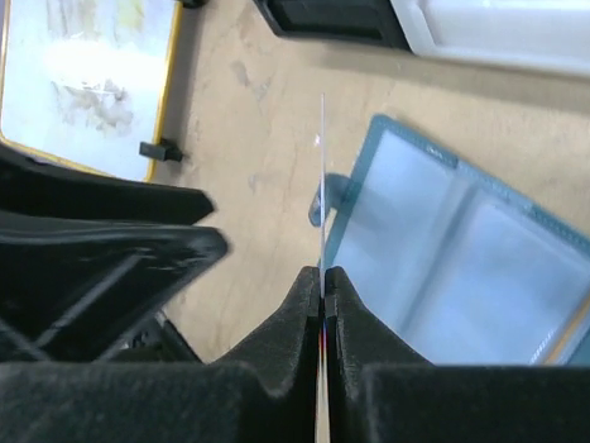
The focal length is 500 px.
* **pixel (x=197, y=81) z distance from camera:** 48 centimetres
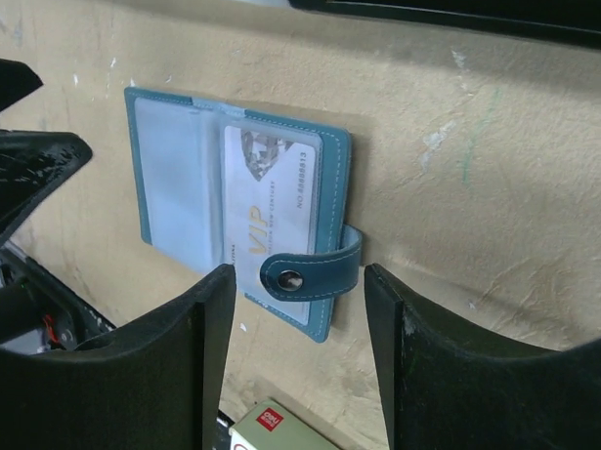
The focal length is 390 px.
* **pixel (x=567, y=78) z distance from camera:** 11 centimetres
